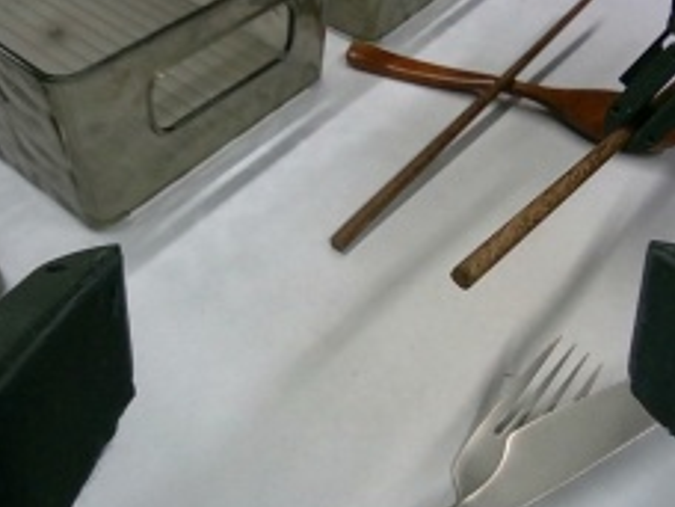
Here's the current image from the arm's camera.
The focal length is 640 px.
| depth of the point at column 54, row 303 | 77 millimeters |
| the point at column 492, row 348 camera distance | 246 millimeters |
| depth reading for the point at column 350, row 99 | 332 millimeters |
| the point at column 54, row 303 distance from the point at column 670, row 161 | 325 millimeters |
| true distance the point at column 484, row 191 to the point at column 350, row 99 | 86 millimeters |
